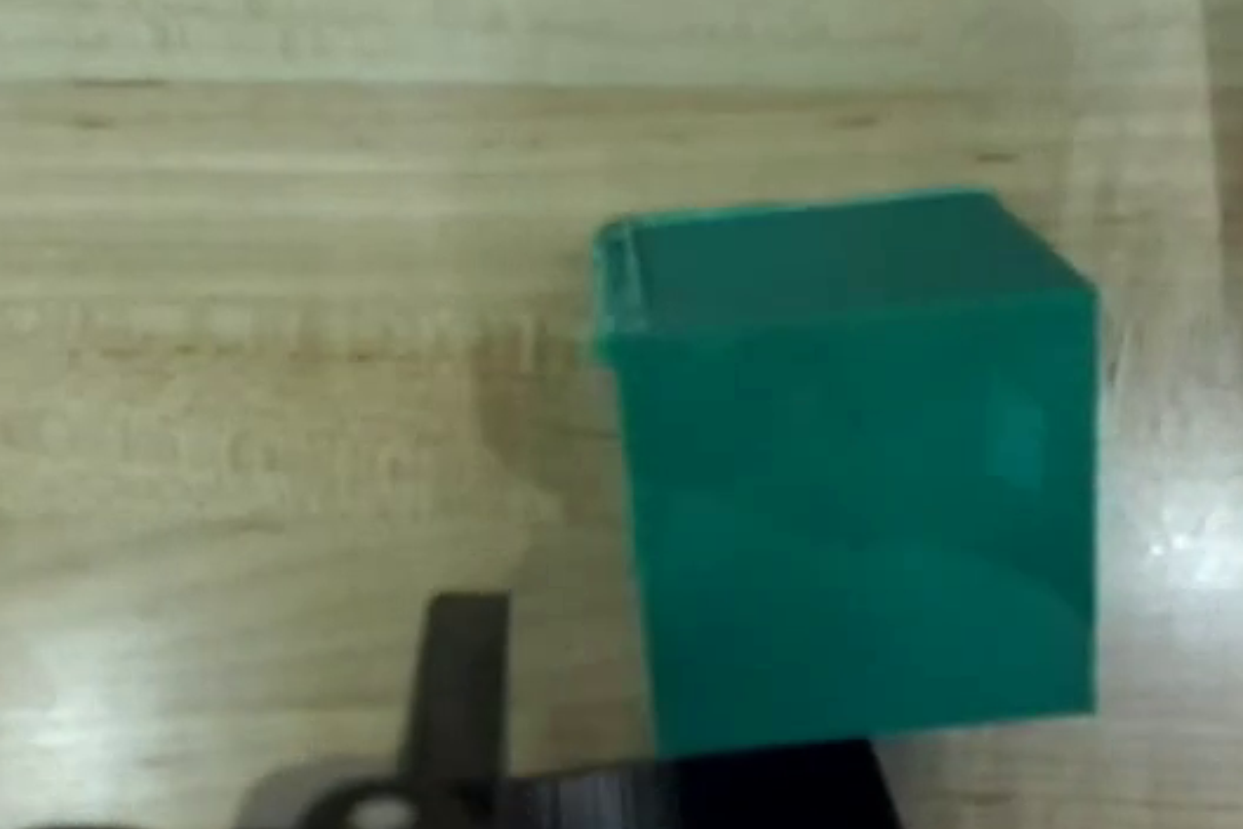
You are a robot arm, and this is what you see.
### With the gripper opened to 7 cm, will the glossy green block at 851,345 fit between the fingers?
yes

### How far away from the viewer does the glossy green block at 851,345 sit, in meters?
0.156 m

